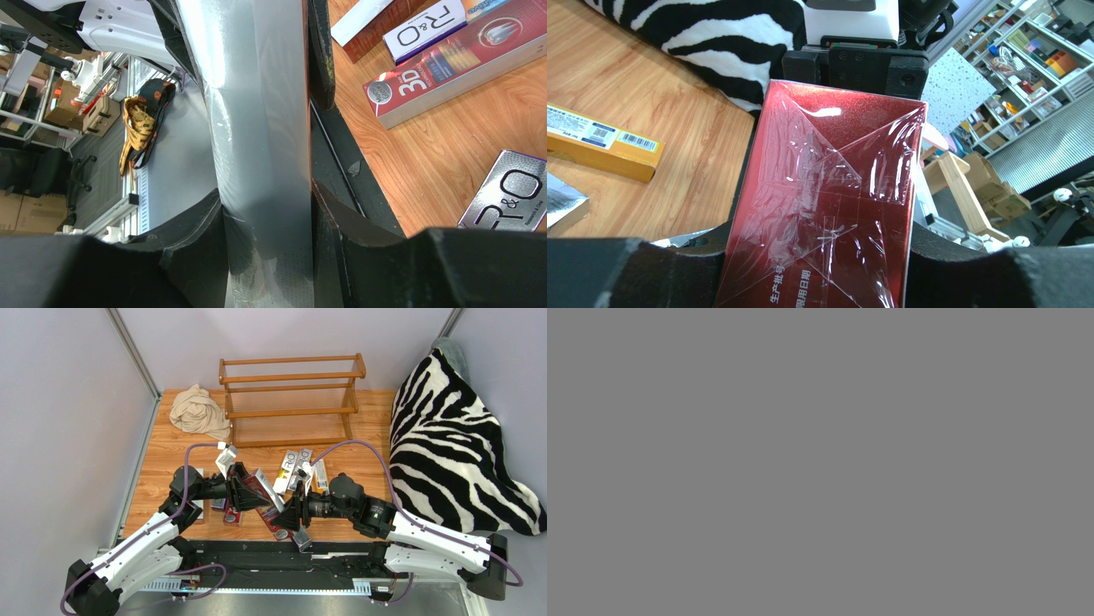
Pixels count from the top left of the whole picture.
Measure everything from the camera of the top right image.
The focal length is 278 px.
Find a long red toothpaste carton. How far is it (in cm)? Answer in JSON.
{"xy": [835, 192], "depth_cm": 7.8}
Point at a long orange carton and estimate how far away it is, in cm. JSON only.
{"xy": [598, 144], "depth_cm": 33.3}
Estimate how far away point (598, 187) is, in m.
0.341
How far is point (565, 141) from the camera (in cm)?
31.4
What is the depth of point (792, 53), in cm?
17.3
